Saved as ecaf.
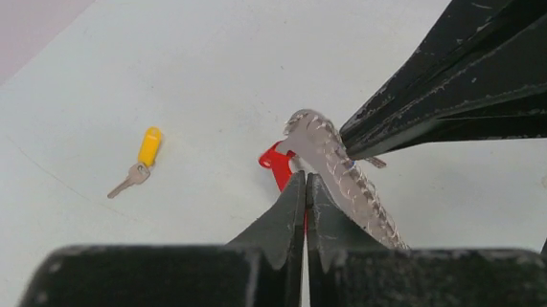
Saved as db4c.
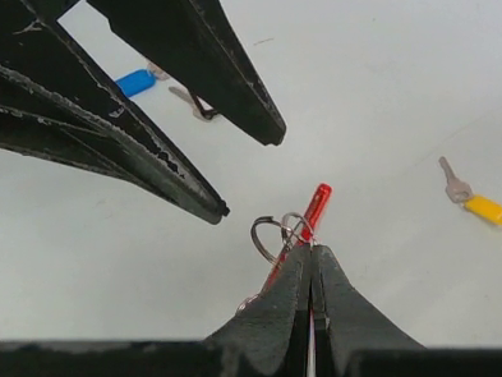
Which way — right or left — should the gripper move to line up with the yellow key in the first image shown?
Left

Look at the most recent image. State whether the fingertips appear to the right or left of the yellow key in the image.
Left

